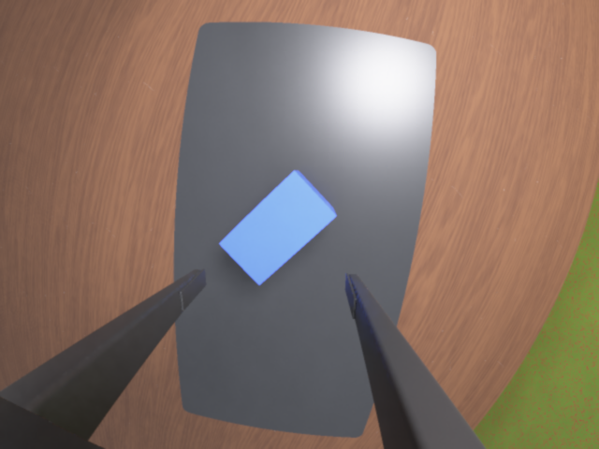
**Question:** dist the spot at pixel (292, 219) to the block @ (278, 227)?
**Answer:** It's about 13 mm.

**Question:** Please compare the spot at pixel (207, 172) and the block @ (278, 227) and say which is nearer to the camera.
**Answer:** That would be the block @ (278, 227).

**Question:** Distance of the spot at pixel (292, 219) from the lens?
**Answer:** The camera is 245 mm from the spot at pixel (292, 219).

**Question:** What's the distance to the spot at pixel (402, 153) from the camera position?
**Answer:** I'd estimate 284 mm.

**Question:** Depth of the spot at pixel (254, 149) from the viewer?
**Answer:** About 292 mm.

**Question:** Check whether the distance from the camera to the spot at pixel (482, 292) is below 500 mm. (yes/no)
**Answer:** yes

